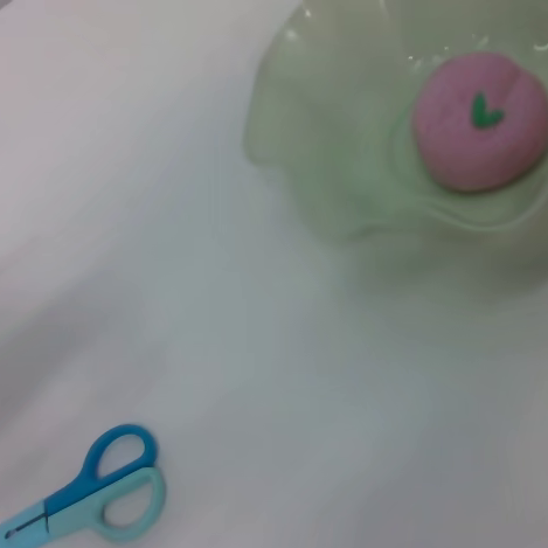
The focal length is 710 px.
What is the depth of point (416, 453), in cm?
28.7
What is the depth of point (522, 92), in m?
0.33
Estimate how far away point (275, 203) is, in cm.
39.8
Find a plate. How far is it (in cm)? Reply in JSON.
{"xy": [324, 152], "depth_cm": 37.5}
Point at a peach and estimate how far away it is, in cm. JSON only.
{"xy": [479, 118], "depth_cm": 32.8}
